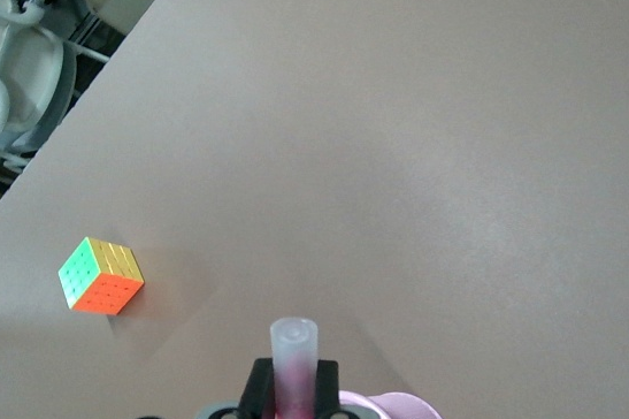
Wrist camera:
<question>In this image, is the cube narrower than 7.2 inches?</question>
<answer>Yep</answer>
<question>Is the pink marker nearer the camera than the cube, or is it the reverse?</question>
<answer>pink marker</answer>
